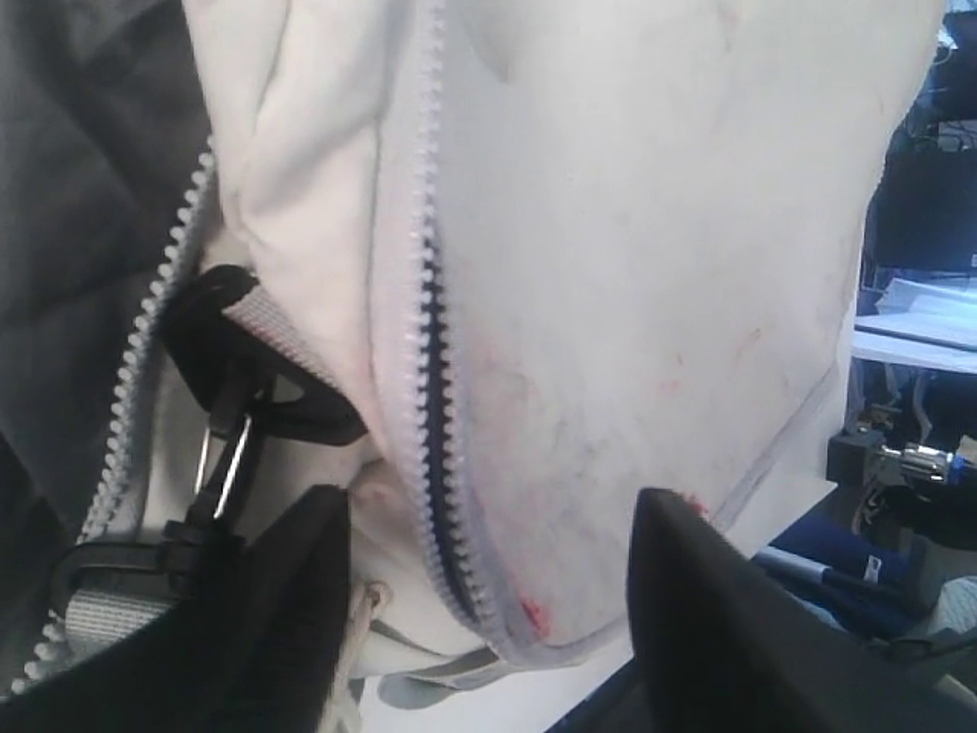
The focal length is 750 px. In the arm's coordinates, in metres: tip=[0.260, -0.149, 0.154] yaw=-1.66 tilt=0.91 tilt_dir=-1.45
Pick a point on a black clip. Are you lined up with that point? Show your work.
Black clip: at (264, 361)
Spot straight below the gripper: (427, 505)
Error right in the image ≈ -0.010 m
Error up in the image ≈ 0.023 m
Image right, in the arm's axes = (cos(yaw), sin(yaw)) = (cos(-1.66), sin(-1.66)) = (-0.089, -0.996)
Image up, in the arm's axes = (-sin(yaw), cos(yaw)) = (0.996, -0.089)
Move = error right * image right + error up * image up = -0.010 * (-0.089, -0.996) + 0.023 * (0.996, -0.089) = (0.024, 0.008) m
New position = tip + move = (0.260, -0.149) + (0.024, 0.008) = (0.284, -0.141) m
Distance to move = sqrt(0.024^2 + 0.008^2) = 0.025 m
Lined up (within 0.02 m)? 0.025 >= 0.02, so no
